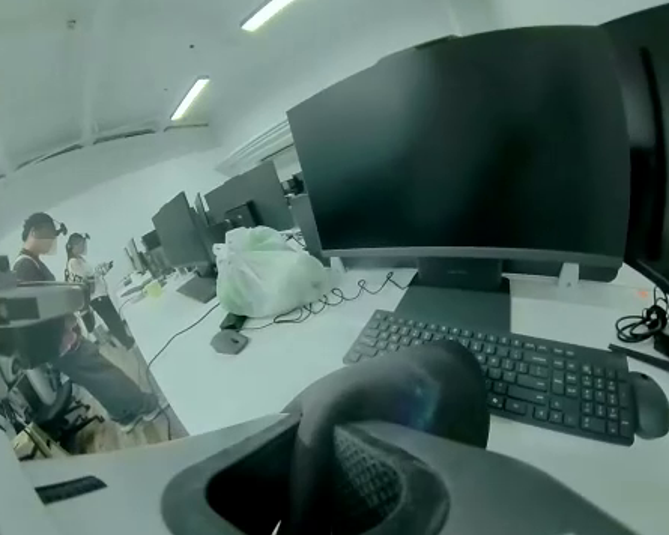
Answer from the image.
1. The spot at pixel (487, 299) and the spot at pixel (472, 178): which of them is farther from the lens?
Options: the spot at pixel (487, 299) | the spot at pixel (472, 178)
the spot at pixel (487, 299)
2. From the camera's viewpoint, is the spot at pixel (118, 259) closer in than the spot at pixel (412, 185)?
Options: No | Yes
No
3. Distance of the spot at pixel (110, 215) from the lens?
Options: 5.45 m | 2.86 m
2.86 m
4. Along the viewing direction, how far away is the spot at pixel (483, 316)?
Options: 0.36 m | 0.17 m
0.36 m
